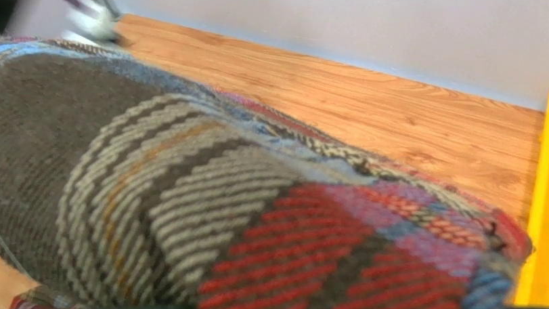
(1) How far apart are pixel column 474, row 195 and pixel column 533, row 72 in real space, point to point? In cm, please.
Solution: Approximately 20.3cm.
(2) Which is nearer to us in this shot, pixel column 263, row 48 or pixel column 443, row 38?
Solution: Pixel column 443, row 38.
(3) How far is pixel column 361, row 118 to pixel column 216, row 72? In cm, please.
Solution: Approximately 30.0cm.
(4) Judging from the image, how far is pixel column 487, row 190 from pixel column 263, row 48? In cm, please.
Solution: Approximately 48.7cm.
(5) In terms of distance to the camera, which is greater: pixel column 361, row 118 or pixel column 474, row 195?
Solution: Pixel column 361, row 118.
